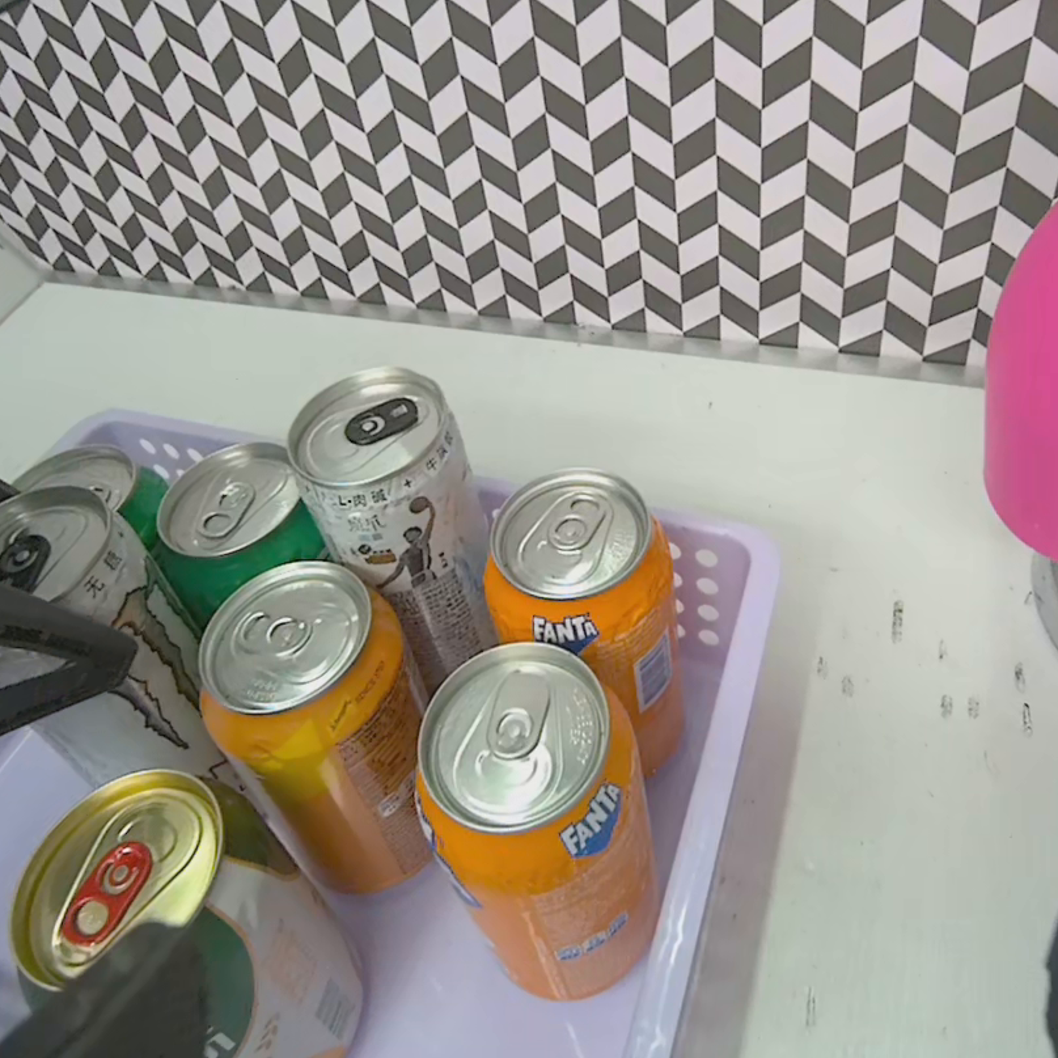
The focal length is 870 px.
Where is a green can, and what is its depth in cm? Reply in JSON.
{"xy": [238, 528], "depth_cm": 30.9}
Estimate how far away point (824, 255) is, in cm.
50.0
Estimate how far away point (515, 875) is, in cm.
23.5
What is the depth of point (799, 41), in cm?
43.8
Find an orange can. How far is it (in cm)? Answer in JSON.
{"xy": [527, 747], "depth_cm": 23.9}
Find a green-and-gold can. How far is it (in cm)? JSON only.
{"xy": [169, 850], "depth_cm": 23.4}
